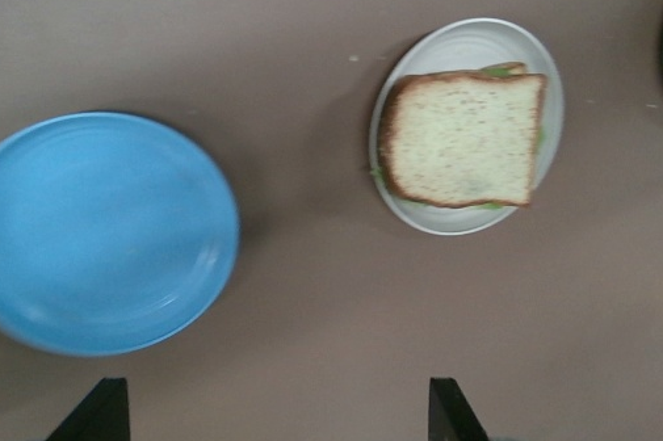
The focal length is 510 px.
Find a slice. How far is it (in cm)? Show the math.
Position in the image: (458, 131)
Endpoints: (379, 134), (536, 143)
Span in the image = √((536 − 379)² + (143 − 134)²) = 157 px
Actual span ≈ 14.0 cm
Distance from the camera = focal length × actual span / span in the image = 510 × 14.0 / 157 = 45.5 cm
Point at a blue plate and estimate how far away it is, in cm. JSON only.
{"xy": [93, 235], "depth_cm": 39.9}
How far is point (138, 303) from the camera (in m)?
0.427
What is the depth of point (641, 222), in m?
0.607
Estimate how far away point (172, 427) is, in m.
0.486
